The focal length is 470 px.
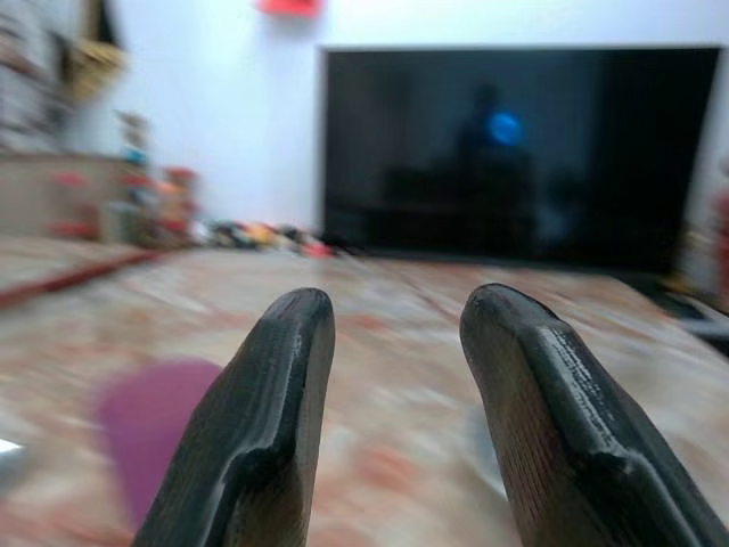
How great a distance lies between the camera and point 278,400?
6.2 centimetres

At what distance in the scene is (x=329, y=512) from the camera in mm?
285

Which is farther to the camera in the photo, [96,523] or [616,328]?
[616,328]

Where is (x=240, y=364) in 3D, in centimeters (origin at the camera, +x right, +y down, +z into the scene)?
(-1.9, 1.4, 6.9)

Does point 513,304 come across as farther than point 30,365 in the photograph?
No

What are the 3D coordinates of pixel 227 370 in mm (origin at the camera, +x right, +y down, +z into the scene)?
(-21, 15, 70)

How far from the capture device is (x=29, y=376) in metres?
0.438

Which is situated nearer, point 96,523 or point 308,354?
point 308,354

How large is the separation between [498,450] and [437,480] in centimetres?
25.7

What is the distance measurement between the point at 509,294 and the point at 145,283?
31.49 inches

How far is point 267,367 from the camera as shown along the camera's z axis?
67 millimetres

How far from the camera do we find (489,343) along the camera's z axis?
9.0cm

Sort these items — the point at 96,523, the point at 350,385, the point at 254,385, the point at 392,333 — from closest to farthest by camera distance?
the point at 254,385
the point at 96,523
the point at 350,385
the point at 392,333

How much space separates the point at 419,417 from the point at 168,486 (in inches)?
14.01

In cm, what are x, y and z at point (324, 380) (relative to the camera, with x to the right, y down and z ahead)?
(-0.9, 2.1, 9.0)

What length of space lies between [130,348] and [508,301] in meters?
0.513

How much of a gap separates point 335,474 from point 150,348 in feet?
0.961

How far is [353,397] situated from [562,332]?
0.367 m

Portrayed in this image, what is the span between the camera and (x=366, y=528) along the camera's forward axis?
0.274 m

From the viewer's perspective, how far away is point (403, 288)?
30.87 inches

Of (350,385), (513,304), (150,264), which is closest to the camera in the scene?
(513,304)

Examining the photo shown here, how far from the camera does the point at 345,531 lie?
27.0 centimetres

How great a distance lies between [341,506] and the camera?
289 mm
